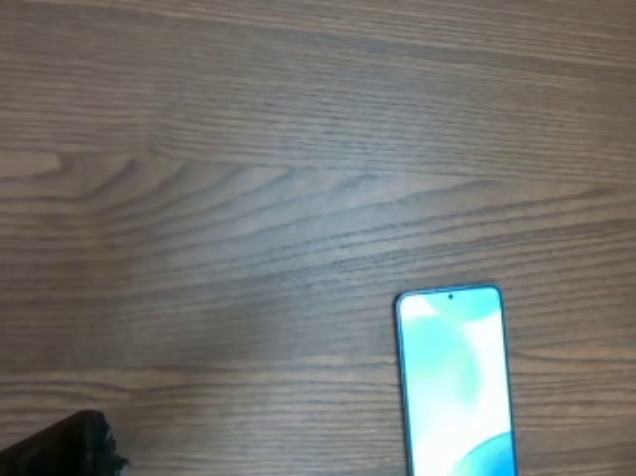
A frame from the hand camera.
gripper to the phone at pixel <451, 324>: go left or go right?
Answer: right
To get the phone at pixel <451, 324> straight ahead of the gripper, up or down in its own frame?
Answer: Down
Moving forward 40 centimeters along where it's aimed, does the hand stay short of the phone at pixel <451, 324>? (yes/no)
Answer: No
